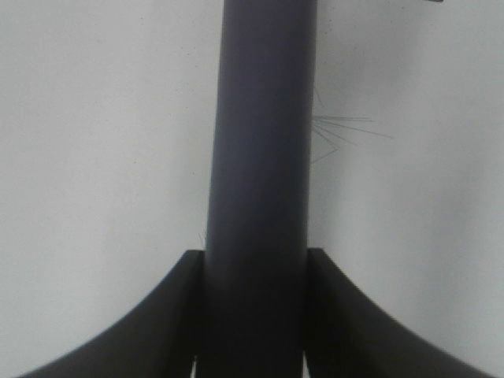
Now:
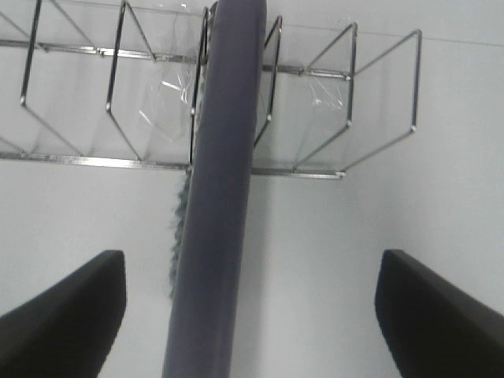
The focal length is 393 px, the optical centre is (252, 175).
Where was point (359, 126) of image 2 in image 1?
out of view
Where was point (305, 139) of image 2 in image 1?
out of view
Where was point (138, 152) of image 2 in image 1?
out of view
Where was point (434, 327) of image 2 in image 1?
on the gripper
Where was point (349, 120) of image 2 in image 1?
out of view
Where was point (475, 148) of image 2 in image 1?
out of view
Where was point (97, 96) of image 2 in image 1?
out of view
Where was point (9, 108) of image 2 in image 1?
out of view
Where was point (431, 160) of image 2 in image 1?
out of view
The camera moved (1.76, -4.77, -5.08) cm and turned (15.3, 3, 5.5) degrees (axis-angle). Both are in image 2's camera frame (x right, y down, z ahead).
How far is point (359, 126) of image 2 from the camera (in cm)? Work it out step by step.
Same point in image 1: out of view, so can't triangulate
Depth by eye ~ 30.0 cm
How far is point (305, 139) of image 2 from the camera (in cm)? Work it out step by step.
Same point in image 1: out of view, so can't triangulate
Depth by eye ~ 29.3 cm
